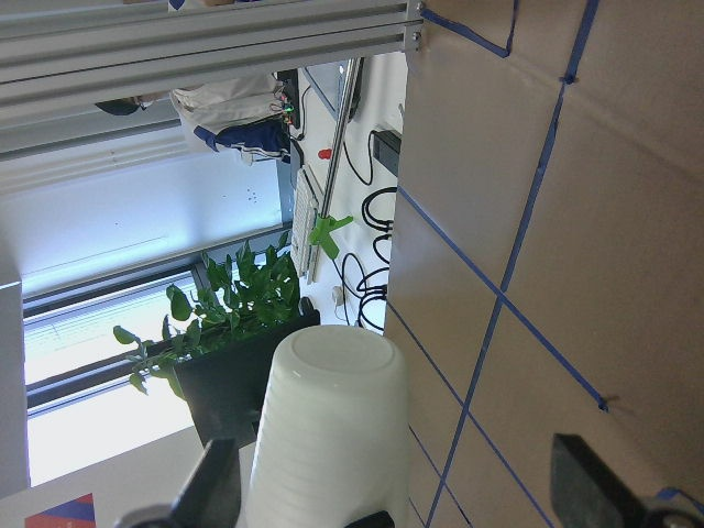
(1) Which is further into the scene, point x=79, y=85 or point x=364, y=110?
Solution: point x=364, y=110
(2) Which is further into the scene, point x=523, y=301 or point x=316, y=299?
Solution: point x=316, y=299
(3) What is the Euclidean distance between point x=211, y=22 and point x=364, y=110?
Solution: 490 millimetres
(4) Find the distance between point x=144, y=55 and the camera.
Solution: 451 millimetres
